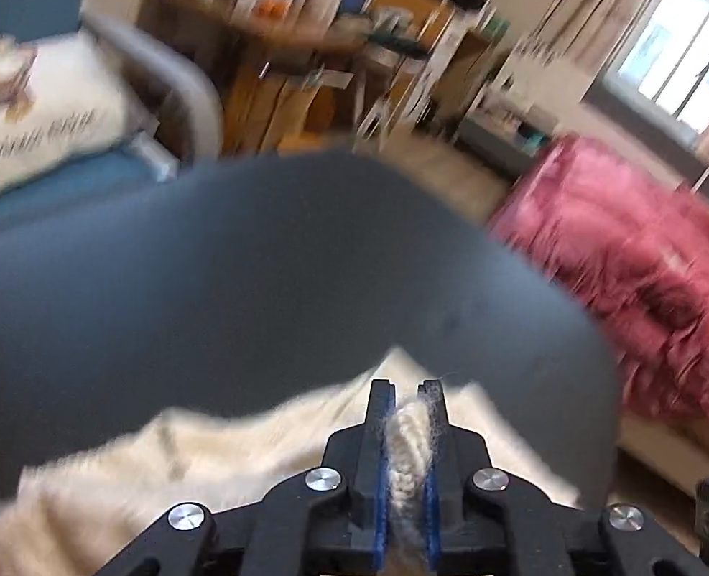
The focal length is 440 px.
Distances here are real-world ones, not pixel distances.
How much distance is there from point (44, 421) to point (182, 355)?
0.387 ft

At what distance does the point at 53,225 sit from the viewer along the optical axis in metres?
0.334

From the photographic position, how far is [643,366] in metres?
0.909

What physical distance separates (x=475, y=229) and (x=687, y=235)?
59.23 inches

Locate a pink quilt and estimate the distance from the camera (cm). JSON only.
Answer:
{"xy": [666, 276], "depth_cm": 86.1}

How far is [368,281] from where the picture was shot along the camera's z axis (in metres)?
0.457

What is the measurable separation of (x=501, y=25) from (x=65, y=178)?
298.3 cm

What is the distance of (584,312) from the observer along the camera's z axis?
0.594 metres

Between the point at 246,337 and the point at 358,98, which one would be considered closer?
the point at 246,337

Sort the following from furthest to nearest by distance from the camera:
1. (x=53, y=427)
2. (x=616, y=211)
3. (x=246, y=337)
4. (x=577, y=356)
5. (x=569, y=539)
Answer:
1. (x=616, y=211)
2. (x=577, y=356)
3. (x=246, y=337)
4. (x=53, y=427)
5. (x=569, y=539)

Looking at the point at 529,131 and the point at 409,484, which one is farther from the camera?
the point at 529,131

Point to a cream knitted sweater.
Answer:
(185, 484)

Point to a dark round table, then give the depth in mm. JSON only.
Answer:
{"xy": [128, 290], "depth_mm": 326}

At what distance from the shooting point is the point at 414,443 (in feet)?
0.342

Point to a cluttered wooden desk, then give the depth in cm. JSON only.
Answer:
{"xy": [300, 60], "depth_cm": 135.8}

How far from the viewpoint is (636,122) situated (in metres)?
2.403

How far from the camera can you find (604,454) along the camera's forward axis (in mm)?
390

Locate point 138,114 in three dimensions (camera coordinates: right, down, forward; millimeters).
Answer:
(-464, -353, 796)

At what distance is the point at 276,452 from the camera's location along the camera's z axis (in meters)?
0.264

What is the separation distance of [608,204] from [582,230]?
0.240 m

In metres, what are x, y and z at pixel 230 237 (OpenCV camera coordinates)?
(-0.122, -0.049, 0.421)
